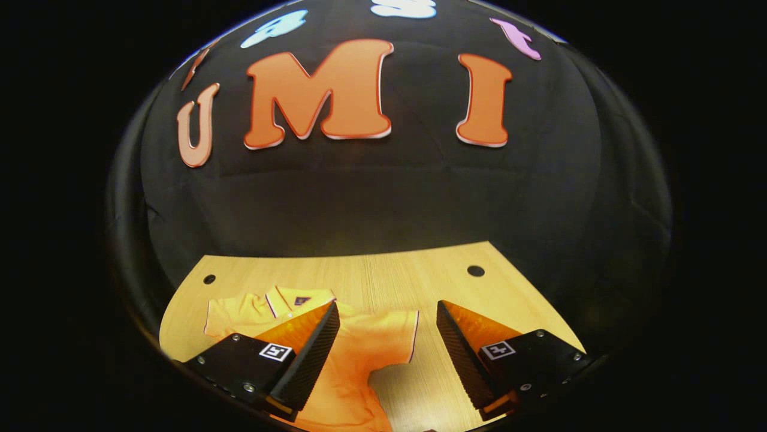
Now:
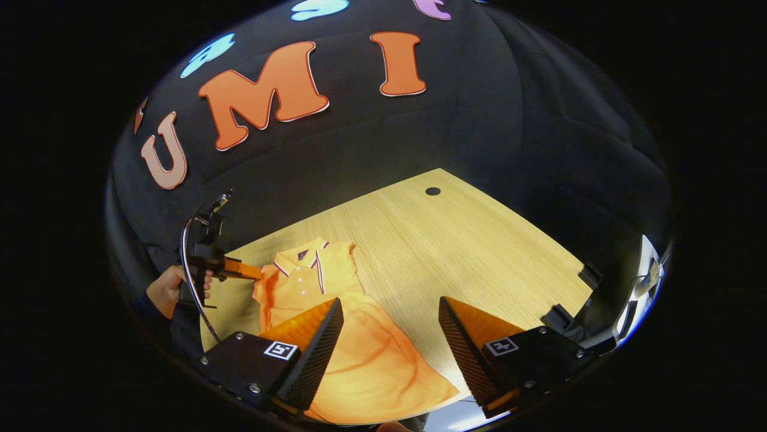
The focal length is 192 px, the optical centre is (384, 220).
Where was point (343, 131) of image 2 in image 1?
[397, 171]
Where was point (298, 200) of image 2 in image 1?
[317, 235]
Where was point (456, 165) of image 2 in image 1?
[505, 242]
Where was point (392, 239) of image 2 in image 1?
[411, 321]
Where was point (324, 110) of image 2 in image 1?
[382, 137]
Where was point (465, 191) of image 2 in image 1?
[512, 276]
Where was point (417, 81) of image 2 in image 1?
[499, 130]
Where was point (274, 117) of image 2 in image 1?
[319, 127]
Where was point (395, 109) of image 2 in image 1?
[464, 160]
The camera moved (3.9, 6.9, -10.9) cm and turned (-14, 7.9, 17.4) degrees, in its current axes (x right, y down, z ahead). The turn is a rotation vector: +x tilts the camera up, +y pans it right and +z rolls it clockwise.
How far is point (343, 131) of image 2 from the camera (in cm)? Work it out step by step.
Same point in image 1: (397, 171)
Lens distortion: too large to triangulate
Depth: about 49.7 cm
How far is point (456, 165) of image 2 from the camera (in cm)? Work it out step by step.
Same point in image 1: (505, 242)
Lens distortion: too large to triangulate
Depth: about 75.5 cm
